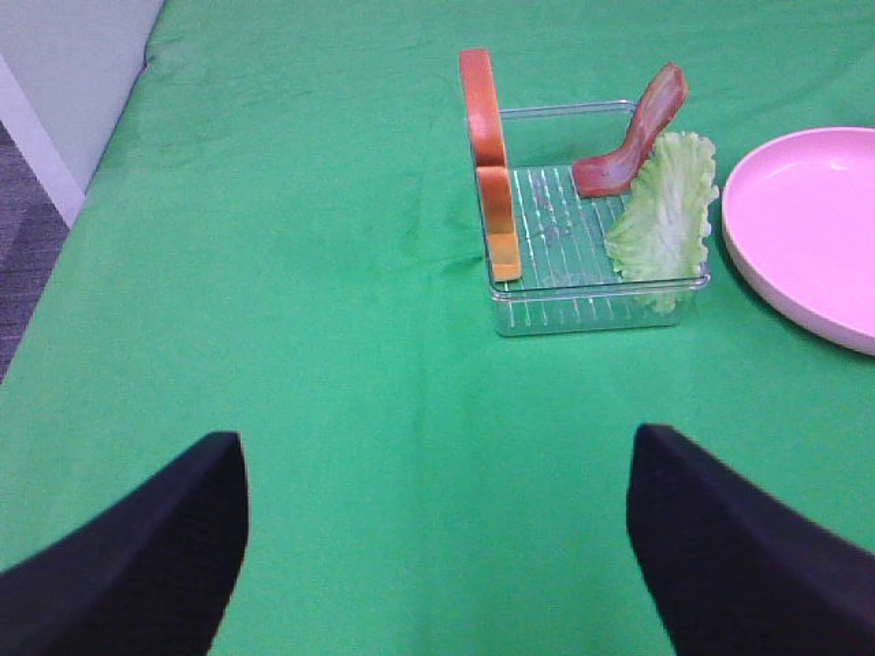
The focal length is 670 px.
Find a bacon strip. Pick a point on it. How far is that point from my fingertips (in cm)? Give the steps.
Where the fingertips would meet: at (434, 475), depth ≈ 12.1 cm
Bacon strip: at (632, 137), depth ≈ 51.4 cm
Forward = object depth - fingertip depth = 51.4 - 12.1 = 39.3 cm
Right of the fingertips ≈ 15.0 cm
Down from the fingertips ≈ -15.4 cm
Straight-line distance = √(forward² + right² + down²) = √(39.3² + 15.0² + (-15.4)²) = 44.8 cm
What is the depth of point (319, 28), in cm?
71.9
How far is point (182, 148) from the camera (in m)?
0.593
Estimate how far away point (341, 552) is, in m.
0.358
